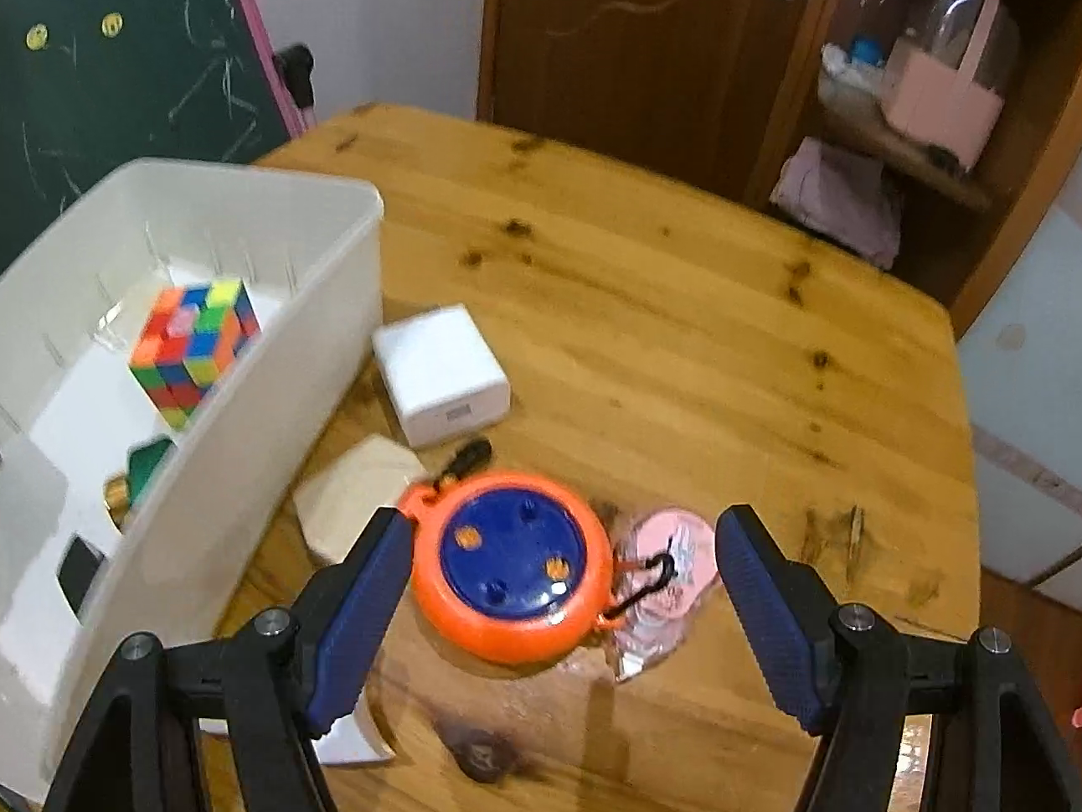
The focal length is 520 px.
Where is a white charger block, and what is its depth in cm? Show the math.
Pixel: (444, 378)
Edges: (388, 393), (493, 355)
Size in the image = sqrt((493 - 388)^2 + (393 - 355)^2) = 112 px
Physical size: about 5.3 cm
Depth = focal length * physical size / size in the image = 520 * 5.3 / 112 = 24.6 cm
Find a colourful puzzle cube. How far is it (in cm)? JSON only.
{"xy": [198, 328], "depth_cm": 20.0}
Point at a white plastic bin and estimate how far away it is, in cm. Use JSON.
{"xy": [137, 219], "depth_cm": 26.7}
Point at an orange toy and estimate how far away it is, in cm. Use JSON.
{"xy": [514, 560], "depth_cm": 17.9}
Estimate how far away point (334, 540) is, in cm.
18.2
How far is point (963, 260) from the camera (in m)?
0.59
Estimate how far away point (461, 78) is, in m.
1.29
